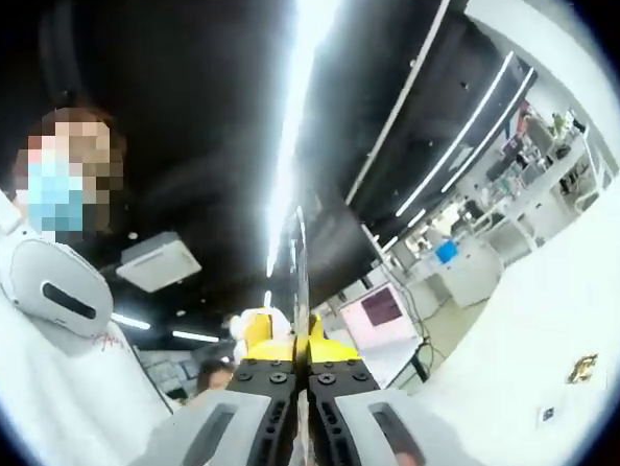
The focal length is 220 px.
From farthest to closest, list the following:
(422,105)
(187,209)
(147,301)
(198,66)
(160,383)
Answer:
(160,383) > (147,301) > (422,105) > (187,209) > (198,66)

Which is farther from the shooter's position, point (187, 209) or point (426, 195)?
point (426, 195)

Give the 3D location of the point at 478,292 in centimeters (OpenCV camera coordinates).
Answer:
(210.0, 70.8, 208.7)

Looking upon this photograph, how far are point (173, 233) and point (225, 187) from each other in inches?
32.84

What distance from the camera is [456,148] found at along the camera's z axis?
3.793 m

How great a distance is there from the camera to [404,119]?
2.787 m

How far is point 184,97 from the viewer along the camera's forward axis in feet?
4.512

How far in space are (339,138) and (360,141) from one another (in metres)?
0.371

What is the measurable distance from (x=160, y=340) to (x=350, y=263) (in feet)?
19.811

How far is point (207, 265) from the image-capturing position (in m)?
3.287

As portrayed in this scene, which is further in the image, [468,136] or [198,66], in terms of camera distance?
[468,136]

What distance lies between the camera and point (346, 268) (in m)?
0.672

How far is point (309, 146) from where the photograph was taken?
2592 millimetres

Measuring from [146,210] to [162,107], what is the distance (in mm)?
1197

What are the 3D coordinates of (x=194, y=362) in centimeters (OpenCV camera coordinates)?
(-321.7, 360.1, 481.1)

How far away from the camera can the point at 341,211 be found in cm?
62.5

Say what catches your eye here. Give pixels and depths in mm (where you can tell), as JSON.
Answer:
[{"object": "pink-lit monitor", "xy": [380, 307], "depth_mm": 730}, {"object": "white table", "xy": [516, 344]}, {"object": "thin sheet", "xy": [301, 271]}]

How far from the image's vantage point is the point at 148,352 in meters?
3.994
